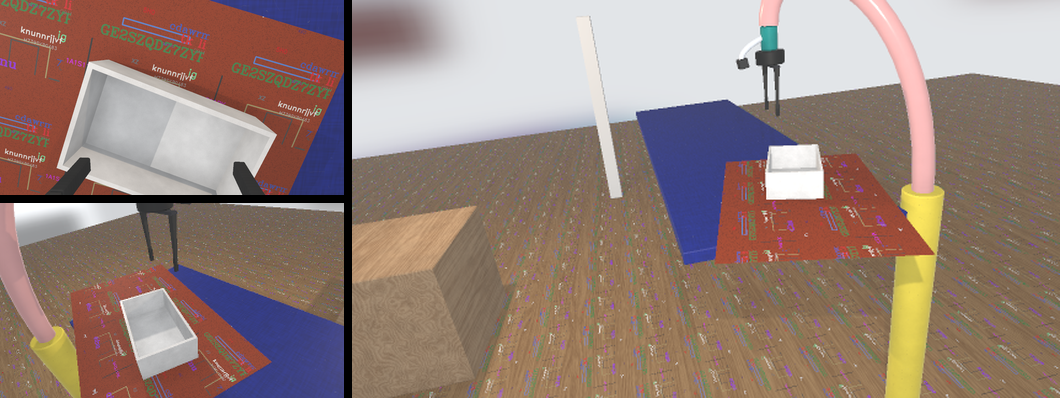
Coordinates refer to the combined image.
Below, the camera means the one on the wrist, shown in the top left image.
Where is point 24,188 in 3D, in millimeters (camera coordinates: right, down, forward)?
(-240, 149, 353)

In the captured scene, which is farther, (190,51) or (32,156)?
(32,156)

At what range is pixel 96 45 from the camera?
30.3 cm

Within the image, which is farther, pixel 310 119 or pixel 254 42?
pixel 310 119

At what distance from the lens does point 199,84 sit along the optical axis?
0.311 metres

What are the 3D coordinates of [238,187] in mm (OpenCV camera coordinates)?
(85, 116, 278)

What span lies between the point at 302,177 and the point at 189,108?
209mm

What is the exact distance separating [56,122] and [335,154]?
42.8 cm

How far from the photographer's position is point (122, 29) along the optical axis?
29.8 cm

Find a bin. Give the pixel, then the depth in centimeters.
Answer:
(159, 136), 32.5 centimeters

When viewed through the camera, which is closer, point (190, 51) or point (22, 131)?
point (190, 51)

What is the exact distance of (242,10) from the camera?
289 millimetres

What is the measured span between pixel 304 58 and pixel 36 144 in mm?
417

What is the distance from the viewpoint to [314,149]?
0.329 m

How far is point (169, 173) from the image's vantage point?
0.338 m

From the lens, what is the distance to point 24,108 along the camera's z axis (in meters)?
0.324

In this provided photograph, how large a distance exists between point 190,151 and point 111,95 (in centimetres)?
14.5

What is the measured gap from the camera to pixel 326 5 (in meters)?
0.287
